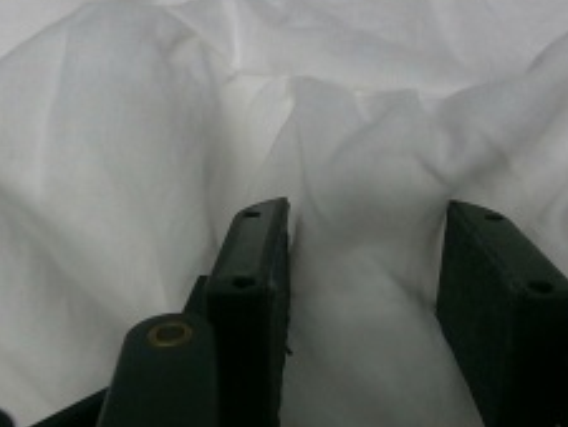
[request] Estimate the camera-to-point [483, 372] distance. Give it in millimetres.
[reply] 81 mm.
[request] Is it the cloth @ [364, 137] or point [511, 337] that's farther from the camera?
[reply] The cloth @ [364, 137].
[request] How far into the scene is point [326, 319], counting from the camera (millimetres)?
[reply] 110 mm.
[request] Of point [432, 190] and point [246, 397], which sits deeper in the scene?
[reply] Point [432, 190].
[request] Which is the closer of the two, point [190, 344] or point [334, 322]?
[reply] Point [190, 344].
